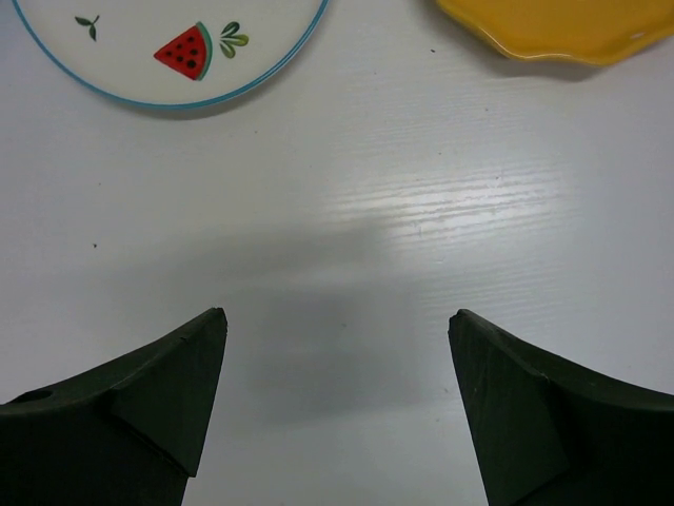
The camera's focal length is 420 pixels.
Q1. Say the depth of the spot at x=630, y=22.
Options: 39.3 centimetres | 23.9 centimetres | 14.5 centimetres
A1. 23.9 centimetres

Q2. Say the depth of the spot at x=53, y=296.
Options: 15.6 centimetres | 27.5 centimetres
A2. 27.5 centimetres

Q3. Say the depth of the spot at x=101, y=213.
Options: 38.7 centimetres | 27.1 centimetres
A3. 27.1 centimetres

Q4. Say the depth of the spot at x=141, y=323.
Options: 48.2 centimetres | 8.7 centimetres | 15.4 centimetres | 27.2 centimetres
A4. 27.2 centimetres

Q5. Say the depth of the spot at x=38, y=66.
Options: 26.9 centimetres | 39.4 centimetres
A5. 26.9 centimetres

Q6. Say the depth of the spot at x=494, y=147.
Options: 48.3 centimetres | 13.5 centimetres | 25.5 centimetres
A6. 25.5 centimetres

